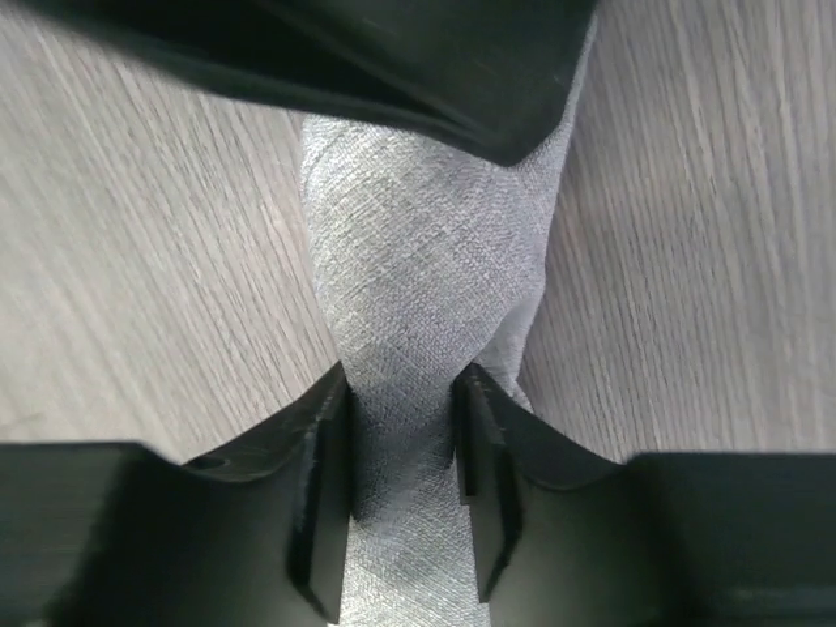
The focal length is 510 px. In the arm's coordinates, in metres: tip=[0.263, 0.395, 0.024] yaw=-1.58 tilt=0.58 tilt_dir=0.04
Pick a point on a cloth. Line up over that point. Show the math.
Cloth: at (427, 234)
Spot straight below the gripper: (410, 374)
Gap right in the picture: about 0.006 m
Gap up in the picture: about 0.044 m
Picture right, in the arm's axes = (cos(yaw), sin(yaw)) = (cos(-1.58), sin(-1.58)) = (-0.009, -1.000)
Picture up, in the arm's axes = (-sin(yaw), cos(yaw)) = (1.000, -0.009)
Move = gap right * picture right + gap up * picture up = 0.006 * (-0.009, -1.000) + 0.044 * (1.000, -0.009) = (0.044, -0.006) m
Goal = tip + move = (0.263, 0.395) + (0.044, -0.006) = (0.307, 0.389) m
Length of the move = sqrt(0.044^2 + (-0.006)^2) = 0.044 m
Lined up before moving (within 0.02 m)? 0.044 >= 0.02, so no
